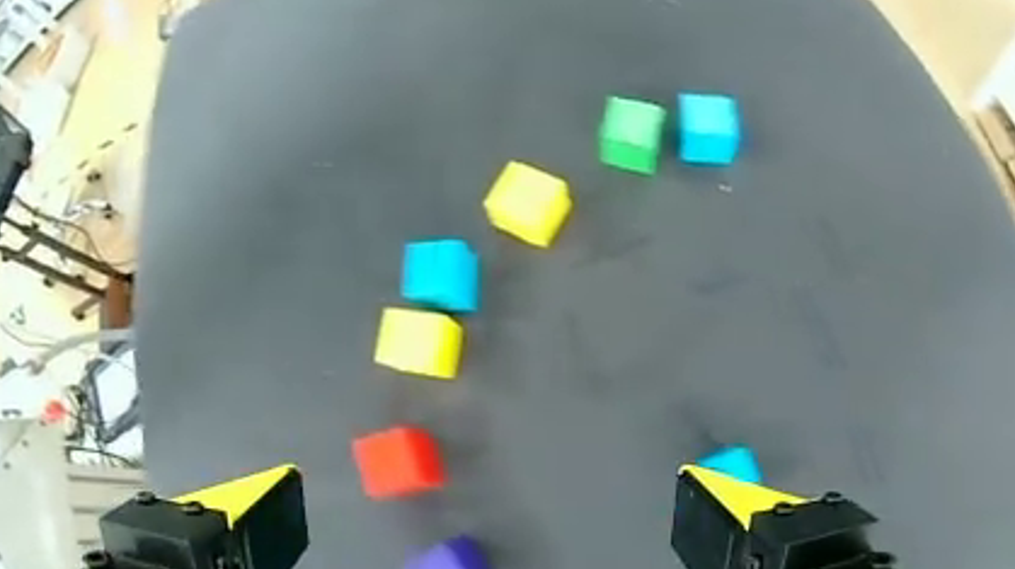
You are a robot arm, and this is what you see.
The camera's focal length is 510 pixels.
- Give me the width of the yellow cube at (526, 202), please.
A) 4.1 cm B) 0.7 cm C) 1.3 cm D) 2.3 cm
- A) 4.1 cm
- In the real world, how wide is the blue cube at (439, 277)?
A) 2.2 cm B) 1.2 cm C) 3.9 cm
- C) 3.9 cm
